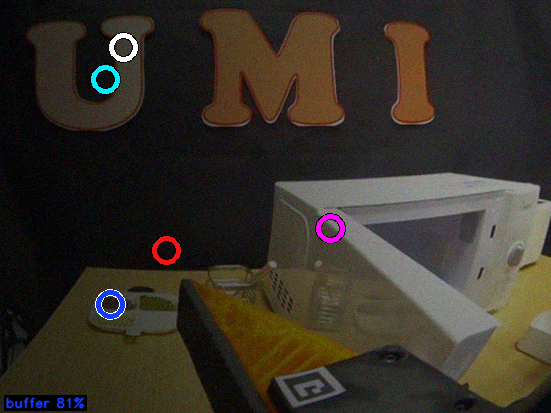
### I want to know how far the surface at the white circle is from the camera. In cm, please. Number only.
78.0

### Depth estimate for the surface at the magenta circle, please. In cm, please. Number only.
44.7

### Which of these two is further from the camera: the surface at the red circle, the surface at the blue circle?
surface at the red circle

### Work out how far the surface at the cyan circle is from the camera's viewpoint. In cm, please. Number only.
79.0

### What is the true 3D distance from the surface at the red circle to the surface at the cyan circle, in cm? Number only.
50.5

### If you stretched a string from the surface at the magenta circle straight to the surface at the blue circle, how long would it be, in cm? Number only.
41.5

